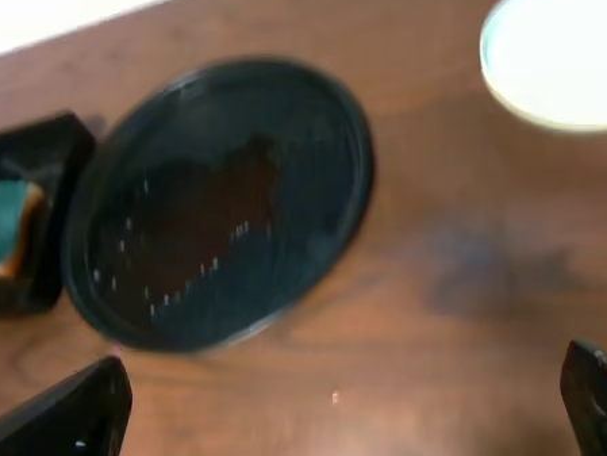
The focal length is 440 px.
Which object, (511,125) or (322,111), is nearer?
(511,125)

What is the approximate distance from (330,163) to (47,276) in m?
0.326

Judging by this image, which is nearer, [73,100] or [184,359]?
[184,359]

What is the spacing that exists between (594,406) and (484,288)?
28.0 cm

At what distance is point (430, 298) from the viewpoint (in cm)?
35.7

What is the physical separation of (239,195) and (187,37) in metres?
0.312

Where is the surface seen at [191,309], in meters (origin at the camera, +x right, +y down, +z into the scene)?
(-0.107, 0.078, 0.430)

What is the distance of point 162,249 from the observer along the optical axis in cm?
47.5

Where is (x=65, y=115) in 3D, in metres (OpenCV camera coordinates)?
(-0.303, -0.144, 0.577)

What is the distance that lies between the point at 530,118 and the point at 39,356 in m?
0.545

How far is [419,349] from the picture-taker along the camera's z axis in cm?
34.2

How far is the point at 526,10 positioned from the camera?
17.07 inches

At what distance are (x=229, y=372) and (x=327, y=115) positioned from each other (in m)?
0.280

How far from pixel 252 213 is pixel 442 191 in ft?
0.626

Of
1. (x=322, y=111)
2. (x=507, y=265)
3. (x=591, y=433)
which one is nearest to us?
(x=591, y=433)

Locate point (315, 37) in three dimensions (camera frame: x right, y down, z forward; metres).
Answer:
(0.016, -0.240, 0.549)

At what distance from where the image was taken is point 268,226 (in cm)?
44.1

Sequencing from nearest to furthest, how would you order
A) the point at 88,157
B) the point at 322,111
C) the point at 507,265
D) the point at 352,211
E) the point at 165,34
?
the point at 507,265
the point at 352,211
the point at 322,111
the point at 88,157
the point at 165,34

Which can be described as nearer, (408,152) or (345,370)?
(345,370)

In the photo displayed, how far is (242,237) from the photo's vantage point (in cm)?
44.7

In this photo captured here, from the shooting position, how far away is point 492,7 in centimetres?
47.1

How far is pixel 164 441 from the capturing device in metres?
0.385

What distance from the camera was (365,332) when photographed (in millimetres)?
364
